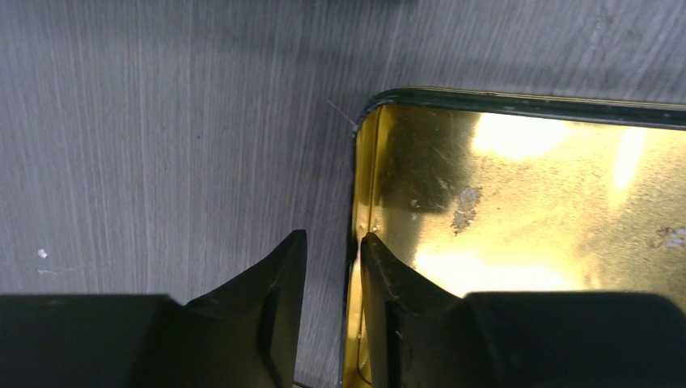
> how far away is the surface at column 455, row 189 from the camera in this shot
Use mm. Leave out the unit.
151
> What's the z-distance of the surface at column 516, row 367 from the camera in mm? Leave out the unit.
30
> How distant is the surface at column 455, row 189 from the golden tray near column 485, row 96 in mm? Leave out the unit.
40
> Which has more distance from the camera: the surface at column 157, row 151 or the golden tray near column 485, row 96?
surface at column 157, row 151
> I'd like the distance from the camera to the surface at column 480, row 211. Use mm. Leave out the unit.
152
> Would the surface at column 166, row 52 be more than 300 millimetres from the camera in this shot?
Nope
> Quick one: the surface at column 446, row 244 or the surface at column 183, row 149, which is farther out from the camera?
surface at column 183, row 149
